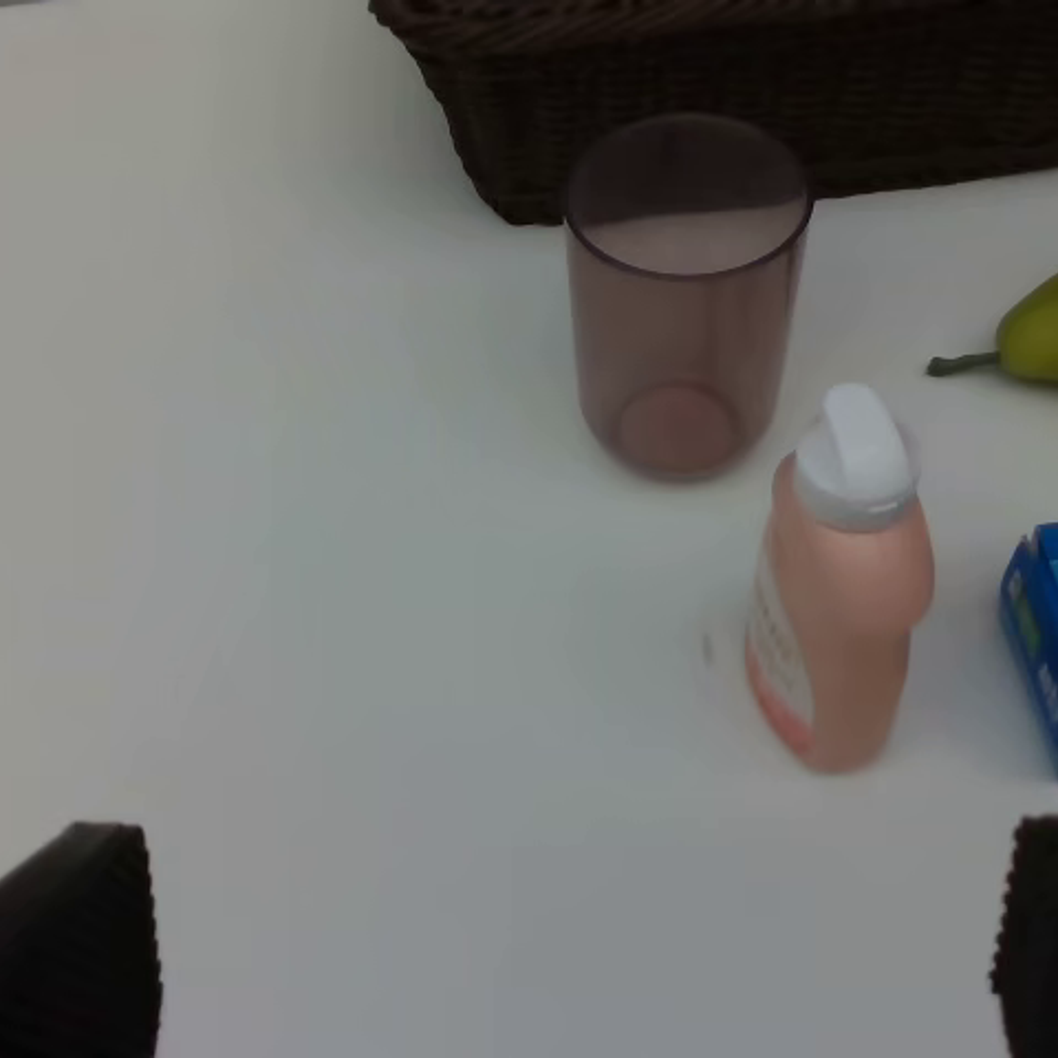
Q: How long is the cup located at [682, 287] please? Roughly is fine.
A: approx. 9 cm
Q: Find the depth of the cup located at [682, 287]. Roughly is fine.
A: approx. 29 cm
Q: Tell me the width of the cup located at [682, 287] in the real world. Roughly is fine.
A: approx. 5 cm
